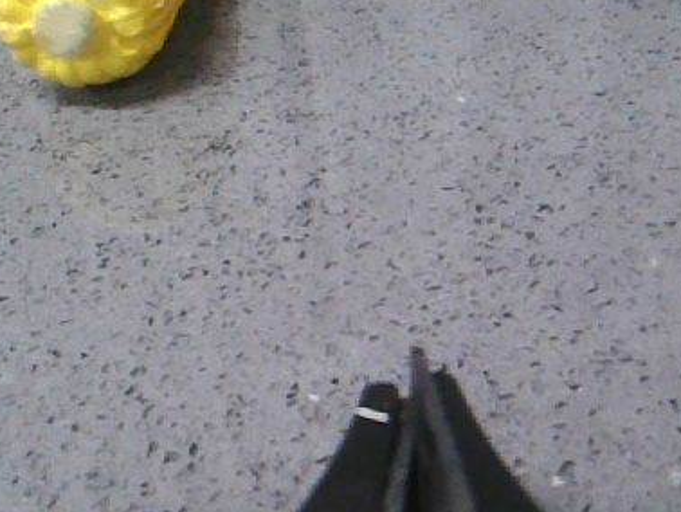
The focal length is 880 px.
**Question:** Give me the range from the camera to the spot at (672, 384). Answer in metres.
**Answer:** 0.163 metres

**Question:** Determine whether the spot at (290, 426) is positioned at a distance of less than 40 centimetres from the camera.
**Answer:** yes

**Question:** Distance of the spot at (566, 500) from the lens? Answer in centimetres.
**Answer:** 14.8 centimetres

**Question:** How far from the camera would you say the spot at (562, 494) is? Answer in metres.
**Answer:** 0.148 metres

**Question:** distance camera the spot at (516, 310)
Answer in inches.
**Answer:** 7.1 inches

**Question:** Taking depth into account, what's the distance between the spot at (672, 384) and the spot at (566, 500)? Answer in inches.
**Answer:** 1.3 inches

